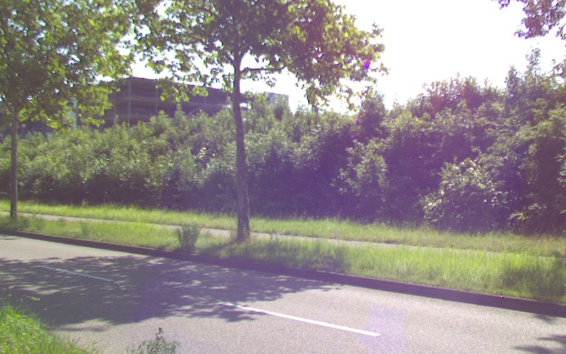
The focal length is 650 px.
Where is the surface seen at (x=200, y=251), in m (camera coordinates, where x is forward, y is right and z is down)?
(15.18, -1.85, 1.67)

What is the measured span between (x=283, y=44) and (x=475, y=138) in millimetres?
13760

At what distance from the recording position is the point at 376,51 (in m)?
17.1

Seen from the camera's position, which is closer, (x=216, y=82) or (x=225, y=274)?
(x=225, y=274)

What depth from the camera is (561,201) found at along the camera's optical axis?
22079 mm

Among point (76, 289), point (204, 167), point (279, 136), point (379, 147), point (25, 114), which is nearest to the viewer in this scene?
point (76, 289)

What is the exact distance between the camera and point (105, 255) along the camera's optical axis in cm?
1640

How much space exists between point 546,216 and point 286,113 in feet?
74.6

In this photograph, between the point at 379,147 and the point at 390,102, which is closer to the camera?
the point at 379,147

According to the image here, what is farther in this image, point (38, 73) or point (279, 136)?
point (279, 136)

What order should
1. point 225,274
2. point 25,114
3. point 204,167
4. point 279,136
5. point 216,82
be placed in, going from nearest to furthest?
point 225,274, point 216,82, point 25,114, point 279,136, point 204,167

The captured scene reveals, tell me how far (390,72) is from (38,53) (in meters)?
14.4

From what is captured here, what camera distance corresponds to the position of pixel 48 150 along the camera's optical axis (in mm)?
60879

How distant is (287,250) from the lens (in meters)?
15.2

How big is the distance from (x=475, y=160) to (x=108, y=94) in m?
16.2

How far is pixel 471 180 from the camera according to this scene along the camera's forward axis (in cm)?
2345

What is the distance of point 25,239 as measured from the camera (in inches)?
847

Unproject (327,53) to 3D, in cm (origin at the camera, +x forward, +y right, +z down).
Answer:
(1594, 111, -294)

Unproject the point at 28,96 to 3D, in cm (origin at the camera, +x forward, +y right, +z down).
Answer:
(2433, -914, -282)

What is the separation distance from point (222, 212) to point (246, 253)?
17564mm

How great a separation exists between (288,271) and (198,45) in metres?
8.60

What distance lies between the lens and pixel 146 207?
132 feet

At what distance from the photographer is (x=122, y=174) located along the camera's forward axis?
43246 millimetres
